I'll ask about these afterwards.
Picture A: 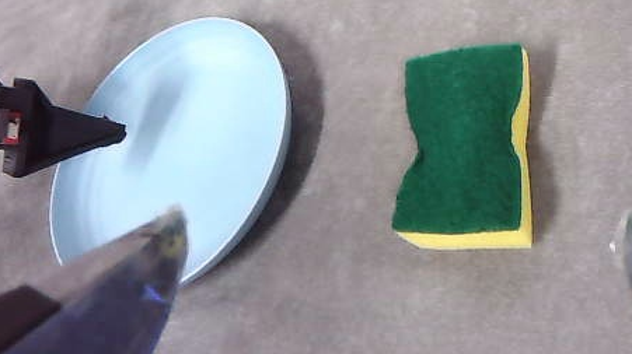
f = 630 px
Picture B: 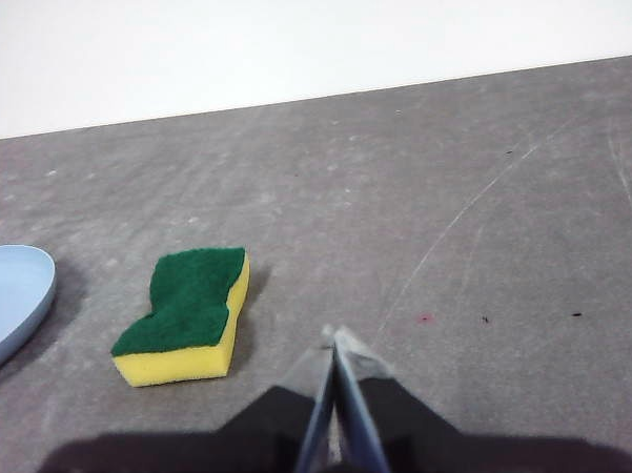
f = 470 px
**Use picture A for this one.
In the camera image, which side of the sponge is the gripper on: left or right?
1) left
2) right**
1

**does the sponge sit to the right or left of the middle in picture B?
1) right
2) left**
2

